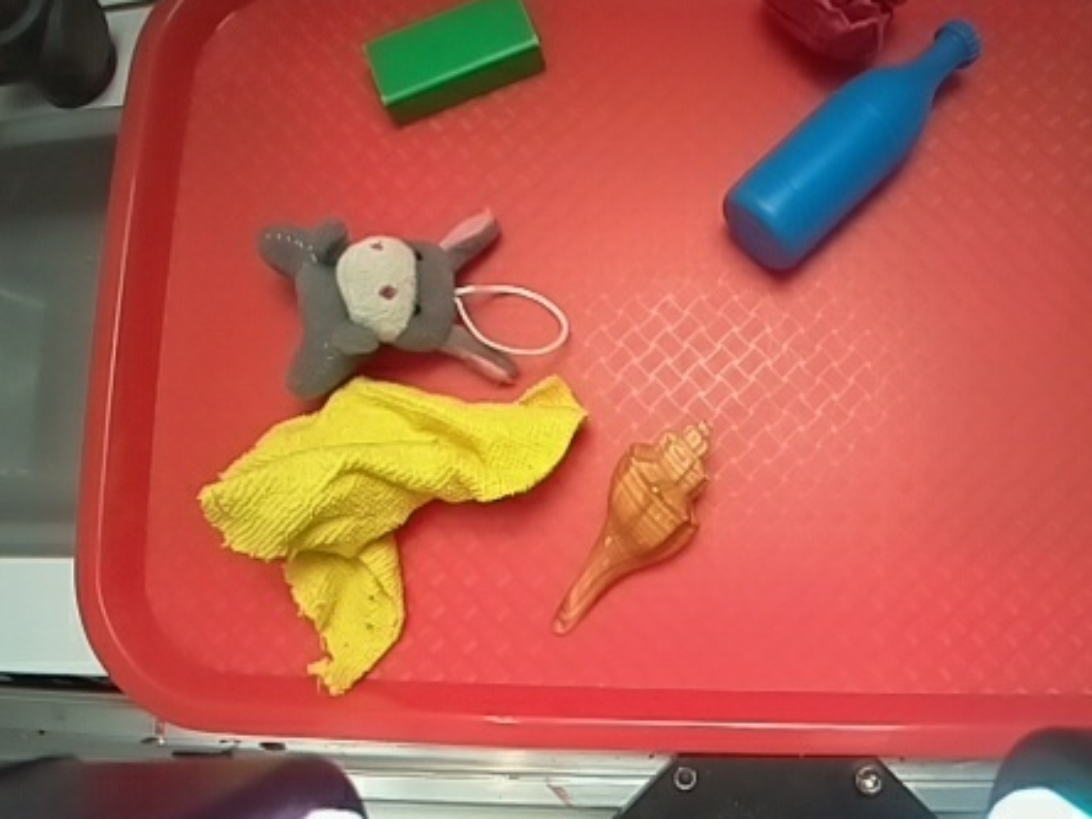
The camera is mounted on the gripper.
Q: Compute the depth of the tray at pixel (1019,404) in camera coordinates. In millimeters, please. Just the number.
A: 285
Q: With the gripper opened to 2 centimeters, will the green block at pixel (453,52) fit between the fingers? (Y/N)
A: N
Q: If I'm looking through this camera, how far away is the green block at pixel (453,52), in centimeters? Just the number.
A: 29.1
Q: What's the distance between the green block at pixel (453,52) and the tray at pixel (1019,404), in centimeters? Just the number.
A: 24.2
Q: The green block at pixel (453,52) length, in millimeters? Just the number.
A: 63
